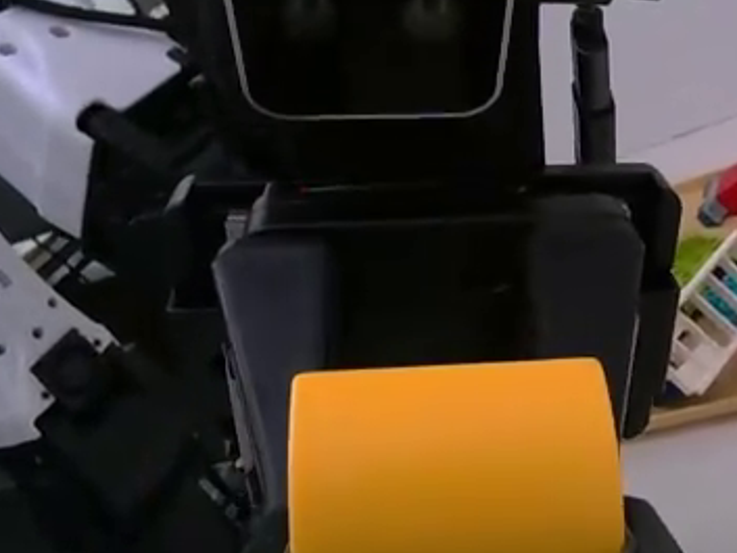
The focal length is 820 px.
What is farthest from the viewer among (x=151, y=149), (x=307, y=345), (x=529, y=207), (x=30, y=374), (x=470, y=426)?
(x=30, y=374)

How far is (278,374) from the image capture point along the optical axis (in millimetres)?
126

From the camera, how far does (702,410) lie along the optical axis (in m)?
0.432

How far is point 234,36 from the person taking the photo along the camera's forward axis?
124 millimetres

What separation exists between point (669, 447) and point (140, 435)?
28.2 centimetres

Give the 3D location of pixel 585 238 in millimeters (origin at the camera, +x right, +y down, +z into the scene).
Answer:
(38, -7, 140)

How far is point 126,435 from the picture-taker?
0.427 meters

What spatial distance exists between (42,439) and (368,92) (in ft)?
1.066

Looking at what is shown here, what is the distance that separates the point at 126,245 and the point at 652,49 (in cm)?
58.9

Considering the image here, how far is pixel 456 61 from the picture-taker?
0.418 feet

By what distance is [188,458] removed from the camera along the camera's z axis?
1.496 ft

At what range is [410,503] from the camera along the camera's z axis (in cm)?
7.7

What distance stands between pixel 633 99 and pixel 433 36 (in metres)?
0.683

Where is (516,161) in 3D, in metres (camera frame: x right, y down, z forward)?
(0.029, -0.022, 0.155)

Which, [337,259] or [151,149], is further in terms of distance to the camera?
[151,149]

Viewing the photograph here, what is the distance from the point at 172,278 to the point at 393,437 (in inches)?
3.82

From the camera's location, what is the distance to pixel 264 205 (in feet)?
0.508

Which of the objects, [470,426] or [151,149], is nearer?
[470,426]

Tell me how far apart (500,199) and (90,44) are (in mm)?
192

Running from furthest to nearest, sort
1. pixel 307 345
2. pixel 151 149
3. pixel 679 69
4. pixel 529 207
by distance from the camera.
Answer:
1. pixel 679 69
2. pixel 151 149
3. pixel 529 207
4. pixel 307 345

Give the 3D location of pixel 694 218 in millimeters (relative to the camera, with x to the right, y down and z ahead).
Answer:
(253, -45, 613)

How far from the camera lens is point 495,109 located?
0.143m

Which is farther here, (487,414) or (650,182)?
(650,182)
